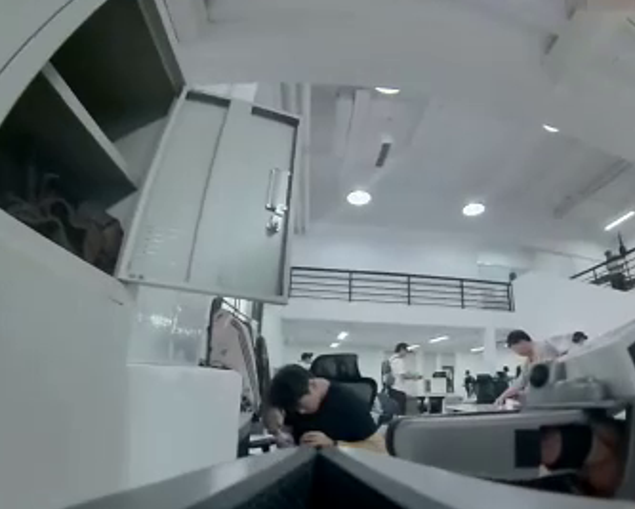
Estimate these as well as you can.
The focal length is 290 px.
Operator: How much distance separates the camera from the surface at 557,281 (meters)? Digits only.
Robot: 6.164
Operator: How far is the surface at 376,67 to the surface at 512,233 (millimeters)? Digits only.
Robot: 6825
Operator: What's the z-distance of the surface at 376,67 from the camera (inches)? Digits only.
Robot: 48.6
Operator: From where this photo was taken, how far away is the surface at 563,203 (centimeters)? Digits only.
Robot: 535.5
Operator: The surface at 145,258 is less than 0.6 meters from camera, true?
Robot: Yes
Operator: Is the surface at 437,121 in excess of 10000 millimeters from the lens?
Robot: No
